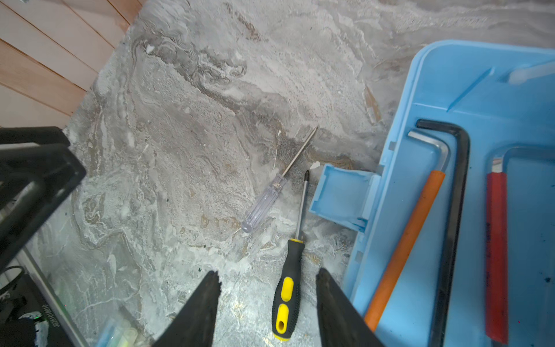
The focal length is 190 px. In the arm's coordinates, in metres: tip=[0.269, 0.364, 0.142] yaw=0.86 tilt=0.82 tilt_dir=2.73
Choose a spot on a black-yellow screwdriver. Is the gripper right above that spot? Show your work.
Black-yellow screwdriver: at (292, 258)
Going straight down, the gripper lands at: (294, 257)
Offset right in the image ≈ -0.002 m
Offset up in the image ≈ -0.001 m
Image right, in the arm's axes = (cos(yaw), sin(yaw)) = (cos(0.86), sin(0.86)) = (0.652, 0.758)
Image up, in the arm's axes = (-sin(yaw), cos(yaw)) = (-0.758, 0.652)
Move = offset right × image right + offset up × image up = -0.002 × (0.652, 0.758) + (-0.001) × (-0.758, 0.652) = (-0.001, -0.002) m
New position = tip + move = (0.269, 0.364) + (-0.001, -0.002) = (0.268, 0.362) m
Length of the move = √((-0.001)² + (-0.002)²) = 0.002 m
Lined up (within 0.02 m)? 0.002 < 0.02, so yes
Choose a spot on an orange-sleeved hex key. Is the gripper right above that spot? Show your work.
Orange-sleeved hex key: at (405, 246)
Going straight down, the gripper lands at: (294, 257)
Offset right in the image ≈ 0.102 m
Offset up in the image ≈ 0.011 m
Image right, in the arm's axes = (cos(yaw), sin(yaw)) = (cos(0.86), sin(0.86)) = (0.652, 0.758)
Image up, in the arm's axes = (-sin(yaw), cos(yaw)) = (-0.758, 0.652)
Move = offset right × image right + offset up × image up = 0.102 × (0.652, 0.758) + 0.011 × (-0.758, 0.652) = (0.058, 0.084) m
New position = tip + move = (0.269, 0.364) + (0.058, 0.084) = (0.327, 0.448) m
Length of the move = √(0.058² + 0.084²) = 0.102 m
Lined up (within 0.02 m)? 0.102 ≥ 0.02, so no
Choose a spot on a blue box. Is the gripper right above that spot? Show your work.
Blue box: at (480, 99)
Going straight down, the gripper lands at: (294, 257)
Offset right in the image ≈ 0.179 m
Offset up in the image ≈ 0.131 m
Image right, in the arm's axes = (cos(yaw), sin(yaw)) = (cos(0.86), sin(0.86)) = (0.652, 0.758)
Image up, in the arm's axes = (-sin(yaw), cos(yaw)) = (-0.758, 0.652)
Move = offset right × image right + offset up × image up = 0.179 × (0.652, 0.758) + 0.131 × (-0.758, 0.652) = (0.017, 0.221) m
New position = tip + move = (0.269, 0.364) + (0.017, 0.221) = (0.286, 0.585) m
Length of the move = √(0.017² + 0.221²) = 0.222 m
Lined up (within 0.02 m)? 0.222 ≥ 0.02, so no
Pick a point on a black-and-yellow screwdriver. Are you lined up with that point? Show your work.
Black-and-yellow screwdriver: at (286, 297)
Going straight down, the gripper lands at: (294, 257)
Offset right in the image ≈ -0.008 m
Offset up in the image ≈ -0.032 m
Image right, in the arm's axes = (cos(yaw), sin(yaw)) = (cos(0.86), sin(0.86)) = (0.652, 0.758)
Image up, in the arm's axes = (-sin(yaw), cos(yaw)) = (-0.758, 0.652)
Move = offset right × image right + offset up × image up = -0.008 × (0.652, 0.758) + (-0.032) × (-0.758, 0.652) = (0.019, -0.027) m
New position = tip + move = (0.269, 0.364) + (0.019, -0.027) = (0.288, 0.337) m
Length of the move = √(0.019² + (-0.027)²) = 0.033 m
Lined up (within 0.02 m)? 0.033 ≥ 0.02, so no
